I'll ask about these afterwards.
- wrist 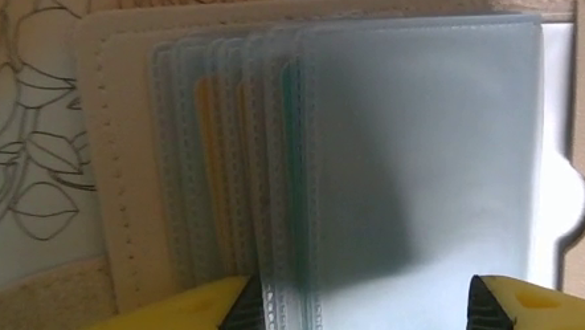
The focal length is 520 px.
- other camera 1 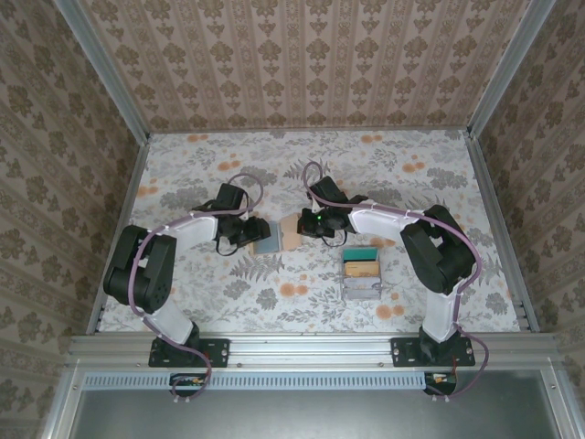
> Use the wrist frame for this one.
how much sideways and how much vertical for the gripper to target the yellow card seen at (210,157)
1.1 inches left and 1.0 inches up in the end effector's frame.
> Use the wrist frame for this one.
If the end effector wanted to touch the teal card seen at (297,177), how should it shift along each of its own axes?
0.5 inches left, 0.8 inches up and 0.3 inches forward from the fingertips.
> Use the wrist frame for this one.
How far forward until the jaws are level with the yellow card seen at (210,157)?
0.3 inches more.
